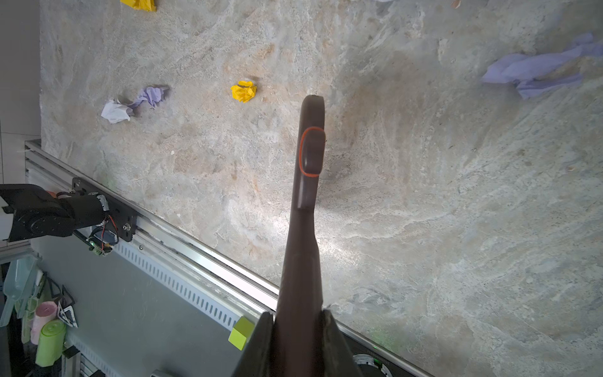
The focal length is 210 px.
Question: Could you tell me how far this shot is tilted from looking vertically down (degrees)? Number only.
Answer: 18

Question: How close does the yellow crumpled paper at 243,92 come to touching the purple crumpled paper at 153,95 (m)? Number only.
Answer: 0.132

